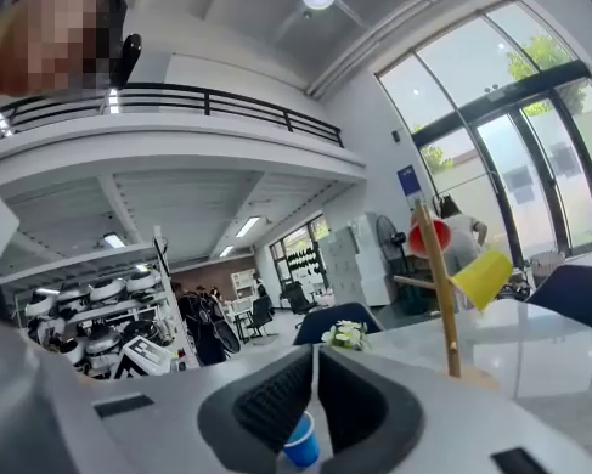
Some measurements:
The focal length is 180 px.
In this image, the depth of the surface at (314, 86) is roughly 11.6 ft.
In this image, the depth of the surface at (361, 99) is roughly 10.4 ft.
In this image, the depth of the surface at (180, 235) is roughly 13.1 ft.
